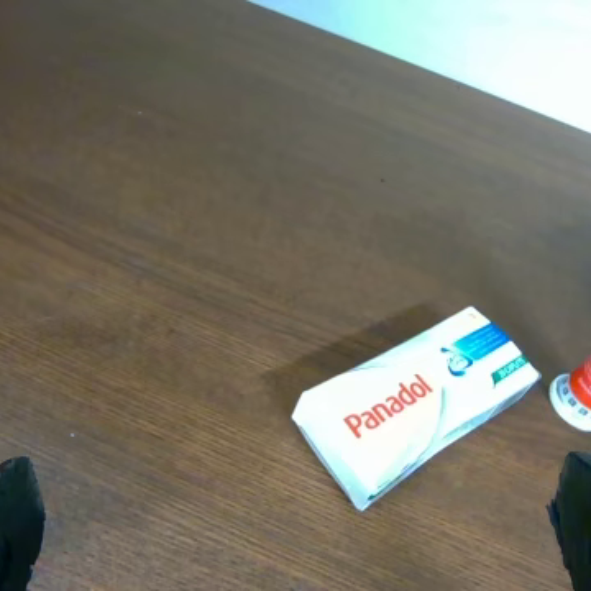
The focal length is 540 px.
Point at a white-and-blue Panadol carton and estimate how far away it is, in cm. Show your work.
Position in the image: (384, 416)
Opposite edges: (385, 353), (448, 443)
Span in pixels = sqrt((448 - 385)^2 + (443 - 353)^2) = 110 px
Actual span: about 5.0 cm
Distance = focal length * actual span / span in pixels = 540 * 5.0 / 110 = 24.5 cm
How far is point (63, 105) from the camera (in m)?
0.372
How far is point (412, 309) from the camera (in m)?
0.320
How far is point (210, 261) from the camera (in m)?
0.307
